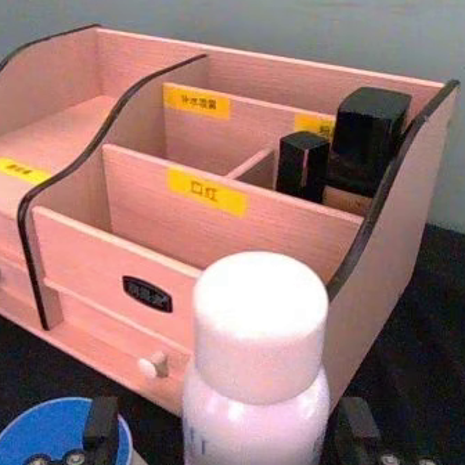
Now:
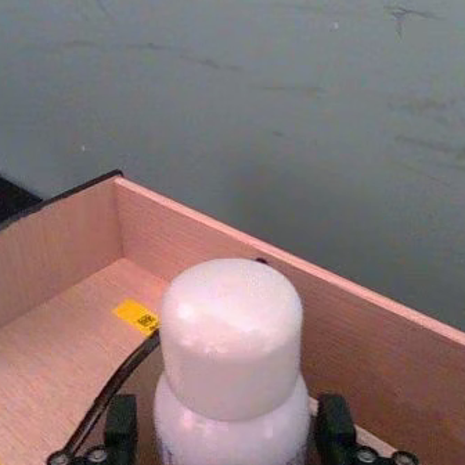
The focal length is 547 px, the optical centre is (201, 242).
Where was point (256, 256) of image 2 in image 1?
[201, 54]
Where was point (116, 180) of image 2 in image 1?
[97, 29]
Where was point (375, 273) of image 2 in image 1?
hidden
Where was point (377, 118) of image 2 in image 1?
out of view
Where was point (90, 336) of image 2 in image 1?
[89, 126]
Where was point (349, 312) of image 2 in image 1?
[261, 73]
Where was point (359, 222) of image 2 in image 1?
hidden
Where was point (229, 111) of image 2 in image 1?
out of view
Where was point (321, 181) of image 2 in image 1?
[240, 36]
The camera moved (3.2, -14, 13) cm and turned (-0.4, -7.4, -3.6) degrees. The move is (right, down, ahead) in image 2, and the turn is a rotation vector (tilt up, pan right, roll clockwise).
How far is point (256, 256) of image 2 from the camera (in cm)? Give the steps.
In image 1: (201, 54)
Lens distortion: small
Without the rotation = (201, 54) rotated by (0.4, 7.4, 3.6) degrees = (284, 50)
Shift in y = 50 - 256 = -206 px
Pixels from centre = 50 - 242 = -192 px
Depth = (focal length × move down - pixels from centre × move ahead) / shift = (547 × (-14) - (-192) × 13) / (-206) = (-7658 - (-2496)) / (-206) = -5162 / (-206) = 25.1 cm
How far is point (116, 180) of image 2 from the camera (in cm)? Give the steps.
In image 1: (97, 29)
Lens distortion: small
Without the rotation = (97, 29) rotated by (0.4, 7.4, 3.6) degrees = (182, 24)
Shift in y = 24 - 180 = -156 px
Pixels from centre = 24 - 242 = -218 px
Depth = (focal length × move down - pixels from centre × move ahead) / shift = (547 × (-14) - (-218) × 13) / (-156) = (-7658 - (-2834)) / (-156) = -4824 / (-156) = 30.9 cm
